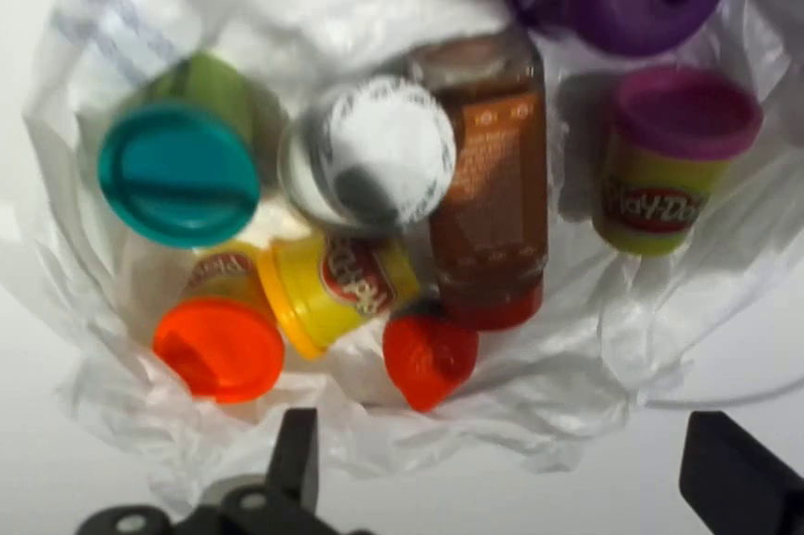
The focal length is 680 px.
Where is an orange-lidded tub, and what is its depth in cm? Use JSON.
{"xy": [221, 349], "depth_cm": 27.0}
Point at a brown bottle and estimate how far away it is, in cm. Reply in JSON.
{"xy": [491, 197], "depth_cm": 23.2}
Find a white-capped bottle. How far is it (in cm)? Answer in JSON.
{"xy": [384, 153], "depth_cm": 19.0}
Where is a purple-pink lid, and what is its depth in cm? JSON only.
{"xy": [684, 116], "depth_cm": 23.4}
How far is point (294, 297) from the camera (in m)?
0.267
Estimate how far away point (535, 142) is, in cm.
22.6
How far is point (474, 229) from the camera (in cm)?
24.0
